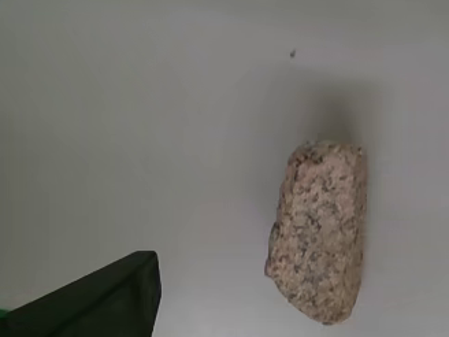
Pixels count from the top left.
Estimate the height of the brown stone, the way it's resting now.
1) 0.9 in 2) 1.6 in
2
